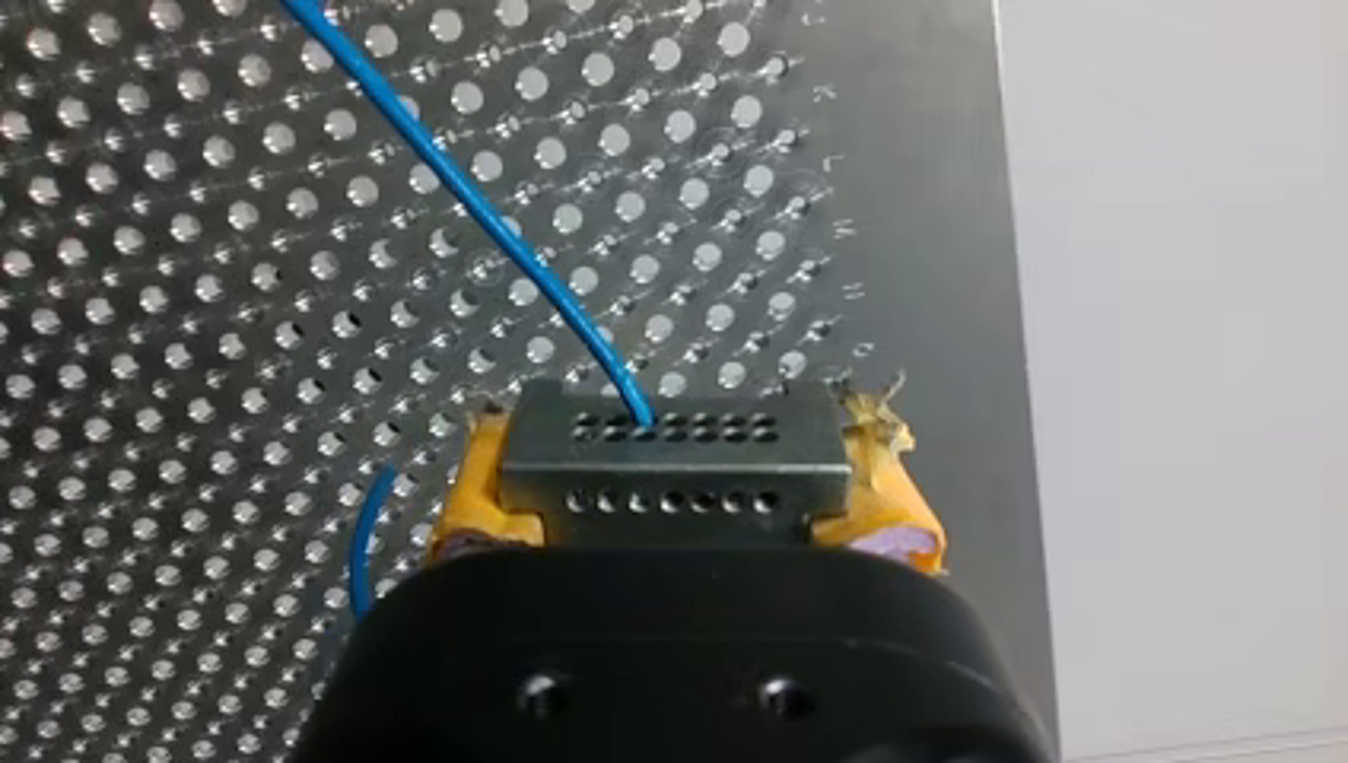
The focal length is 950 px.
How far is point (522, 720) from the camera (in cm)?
7.4
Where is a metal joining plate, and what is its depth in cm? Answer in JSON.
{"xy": [723, 478], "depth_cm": 12.3}
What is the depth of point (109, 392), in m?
0.329
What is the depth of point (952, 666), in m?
0.080
